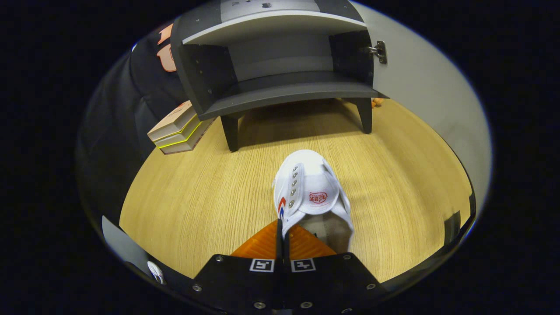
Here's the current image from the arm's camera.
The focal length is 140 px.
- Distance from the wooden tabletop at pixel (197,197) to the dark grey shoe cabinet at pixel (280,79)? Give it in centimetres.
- 34.6 centimetres
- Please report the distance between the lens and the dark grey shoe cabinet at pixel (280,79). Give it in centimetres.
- 28.7 centimetres
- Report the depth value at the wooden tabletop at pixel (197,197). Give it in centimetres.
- 23.0 centimetres
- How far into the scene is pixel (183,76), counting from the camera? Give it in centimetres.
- 14.1 centimetres
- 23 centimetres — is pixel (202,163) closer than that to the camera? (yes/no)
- No
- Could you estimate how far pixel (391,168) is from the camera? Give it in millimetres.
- 193 millimetres
